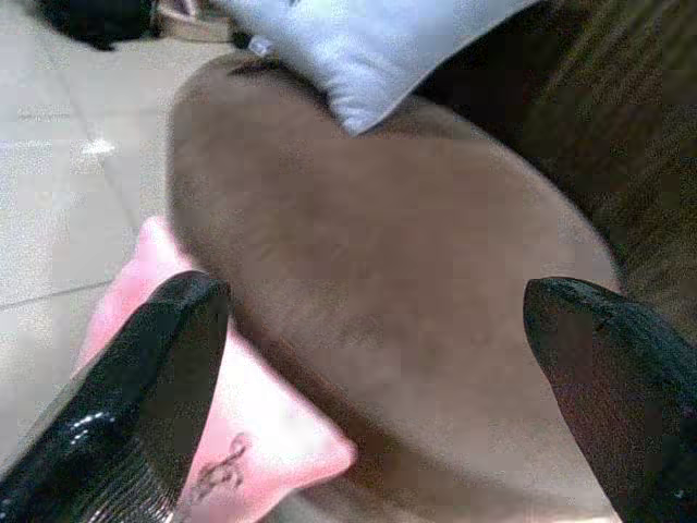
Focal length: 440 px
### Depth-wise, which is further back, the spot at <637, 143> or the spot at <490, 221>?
The spot at <637, 143>

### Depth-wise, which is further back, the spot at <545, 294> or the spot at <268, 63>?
The spot at <268, 63>

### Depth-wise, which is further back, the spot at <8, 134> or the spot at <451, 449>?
The spot at <8, 134>

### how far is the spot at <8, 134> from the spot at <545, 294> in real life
1216 mm

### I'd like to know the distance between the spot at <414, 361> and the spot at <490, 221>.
217 mm

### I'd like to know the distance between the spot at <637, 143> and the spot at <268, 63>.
495 mm

